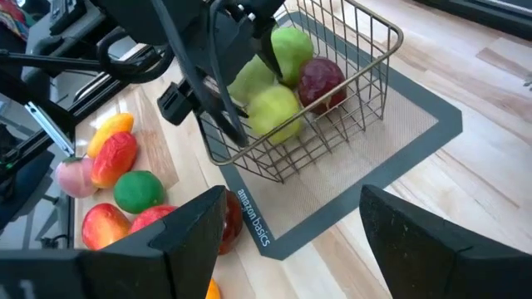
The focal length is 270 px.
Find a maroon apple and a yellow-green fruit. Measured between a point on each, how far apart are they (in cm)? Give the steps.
Maroon apple: pixel (320, 79), depth ≈ 34.9 cm
Yellow-green fruit: pixel (270, 112), depth ≈ 34.7 cm
Offset across the image ≈ 7.8 cm
Depth offset = 34.9 − 34.7 = 0.2 cm
Total distance = √(offset across the image² + depth offset²) = √(7.8² + 0.2²) = 7.8 cm
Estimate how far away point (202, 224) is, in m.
0.078
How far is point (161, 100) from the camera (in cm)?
29.9
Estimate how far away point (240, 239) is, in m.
0.349
